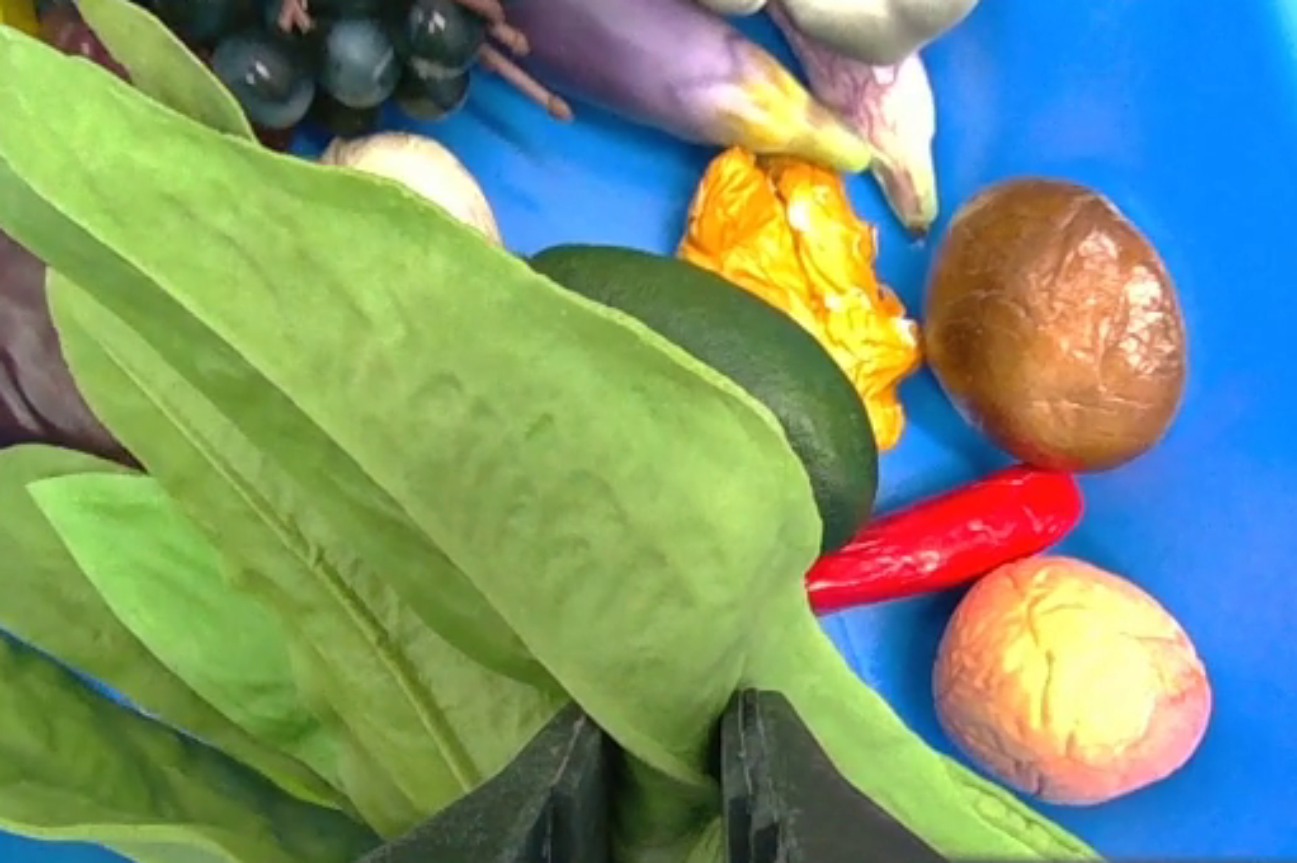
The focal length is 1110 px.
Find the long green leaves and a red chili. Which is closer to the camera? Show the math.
Long green leaves: at (392, 394), depth ≈ 13.2 cm
Red chili: at (948, 536), depth ≈ 28.6 cm
Compare the depths: 13.2 < 28.6
Closer to the camera: long green leaves
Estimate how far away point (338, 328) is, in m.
0.133
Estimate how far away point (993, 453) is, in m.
0.314
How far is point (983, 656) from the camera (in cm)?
27.2
